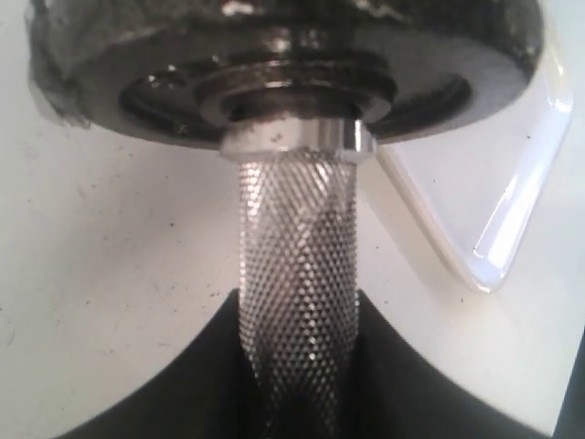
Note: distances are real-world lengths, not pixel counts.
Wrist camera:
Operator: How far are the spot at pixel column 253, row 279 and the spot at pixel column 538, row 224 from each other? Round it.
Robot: 28 centimeters
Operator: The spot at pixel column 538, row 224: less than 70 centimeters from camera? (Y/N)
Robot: Y
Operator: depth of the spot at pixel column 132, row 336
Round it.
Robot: 13 centimeters
